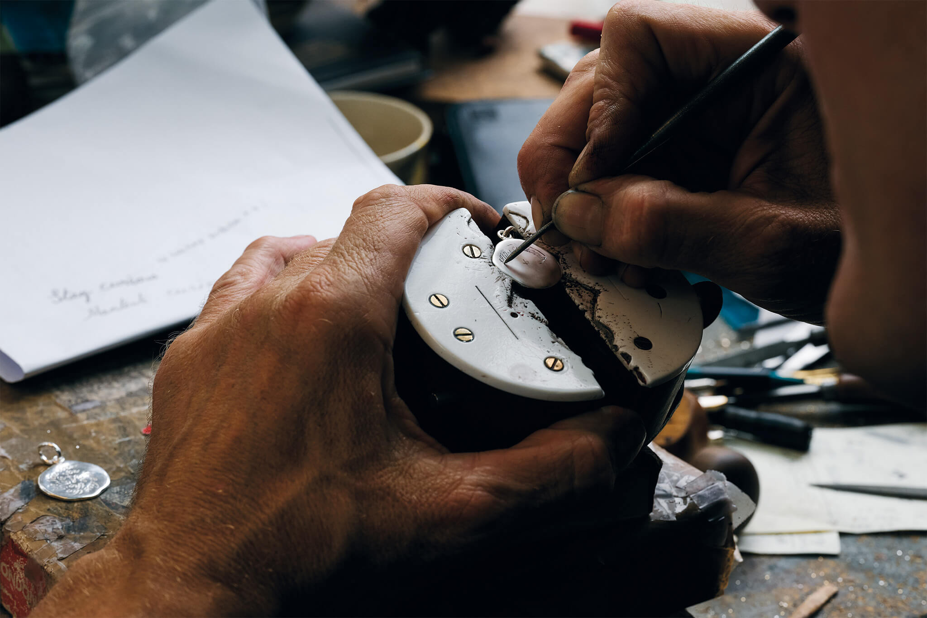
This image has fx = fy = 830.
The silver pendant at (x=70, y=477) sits 272 mm from the camera.
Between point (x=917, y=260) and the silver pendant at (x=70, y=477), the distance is 252 mm.
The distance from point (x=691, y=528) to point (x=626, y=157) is 119 mm.
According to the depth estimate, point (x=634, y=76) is 264 mm from the camera.
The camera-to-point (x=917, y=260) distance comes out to 160 mm.
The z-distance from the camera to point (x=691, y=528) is 262 mm.
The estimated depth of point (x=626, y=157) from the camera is 261 mm.
